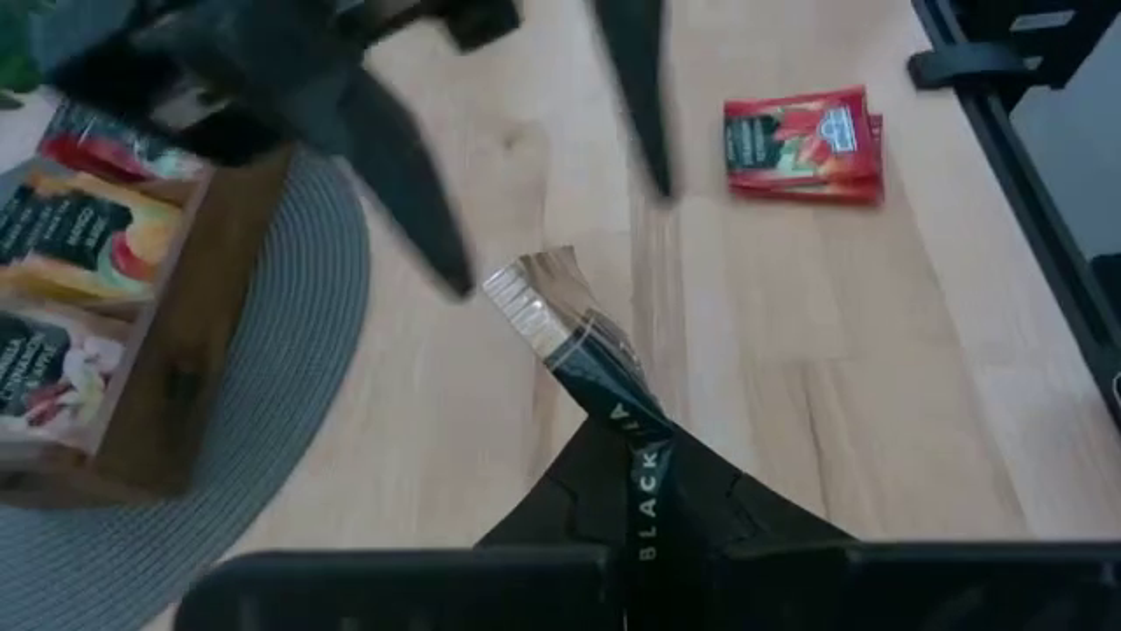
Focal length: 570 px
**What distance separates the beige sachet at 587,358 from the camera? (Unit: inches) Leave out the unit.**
3.2

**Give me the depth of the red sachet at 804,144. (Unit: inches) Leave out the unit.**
11.7

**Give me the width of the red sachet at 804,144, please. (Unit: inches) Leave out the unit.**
2.8

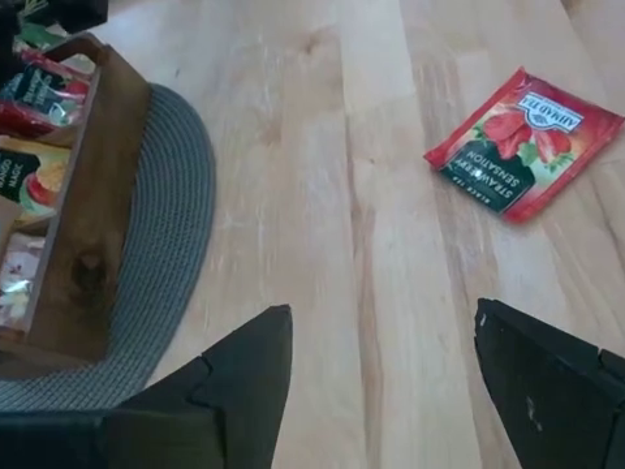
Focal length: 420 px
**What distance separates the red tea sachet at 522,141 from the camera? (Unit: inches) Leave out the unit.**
8.5

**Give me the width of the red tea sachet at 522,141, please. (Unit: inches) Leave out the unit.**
2.9

